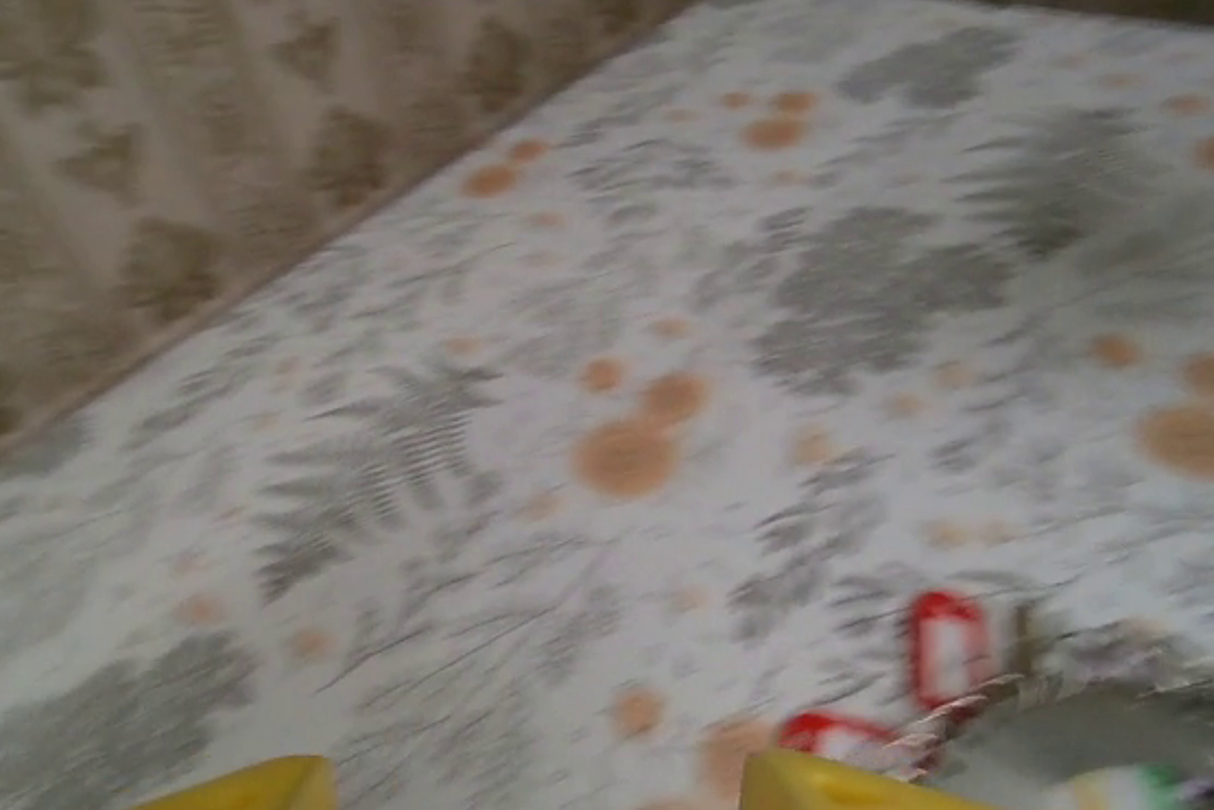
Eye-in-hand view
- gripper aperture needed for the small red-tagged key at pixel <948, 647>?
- approximately 2.9 cm
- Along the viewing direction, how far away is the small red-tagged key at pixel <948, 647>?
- approximately 28.9 cm
